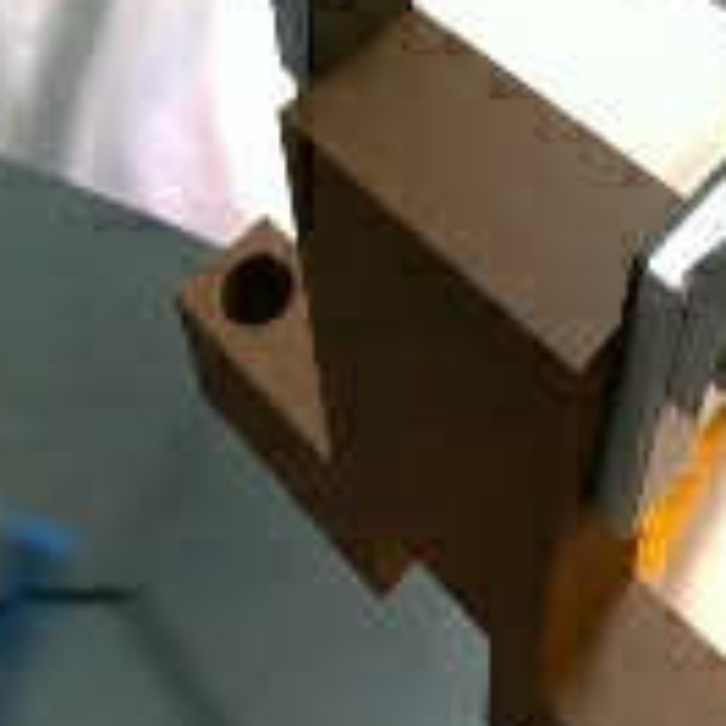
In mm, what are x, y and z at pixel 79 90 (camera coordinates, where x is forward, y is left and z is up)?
(980, 302, 216)

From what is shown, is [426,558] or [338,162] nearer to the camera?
[338,162]

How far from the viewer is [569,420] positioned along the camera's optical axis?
114mm

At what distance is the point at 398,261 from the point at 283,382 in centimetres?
8.4

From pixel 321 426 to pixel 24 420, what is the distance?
386 mm

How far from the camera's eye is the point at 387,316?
0.141 meters

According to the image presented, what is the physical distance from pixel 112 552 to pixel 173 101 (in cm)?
48.2

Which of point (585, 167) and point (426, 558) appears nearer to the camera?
point (585, 167)

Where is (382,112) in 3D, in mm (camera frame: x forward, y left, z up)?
(140, -3, 29)

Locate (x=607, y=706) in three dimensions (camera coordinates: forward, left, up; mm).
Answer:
(160, -48, -50)

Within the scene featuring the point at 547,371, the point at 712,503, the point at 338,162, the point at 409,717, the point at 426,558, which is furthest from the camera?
the point at 712,503

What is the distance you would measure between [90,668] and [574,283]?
0.459m

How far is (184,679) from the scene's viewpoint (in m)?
0.547

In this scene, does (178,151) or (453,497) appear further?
(178,151)

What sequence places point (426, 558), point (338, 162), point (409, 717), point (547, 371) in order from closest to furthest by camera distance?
point (547, 371) → point (338, 162) → point (426, 558) → point (409, 717)

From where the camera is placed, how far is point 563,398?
0.114 meters

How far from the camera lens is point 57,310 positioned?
22.34 inches

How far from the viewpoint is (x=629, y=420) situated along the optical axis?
11.7 centimetres

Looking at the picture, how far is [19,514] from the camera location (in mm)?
524

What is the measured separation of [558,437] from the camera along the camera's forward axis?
0.386 feet

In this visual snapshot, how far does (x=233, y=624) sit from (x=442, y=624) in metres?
0.137

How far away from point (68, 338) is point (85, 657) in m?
0.154

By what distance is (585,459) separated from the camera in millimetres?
123
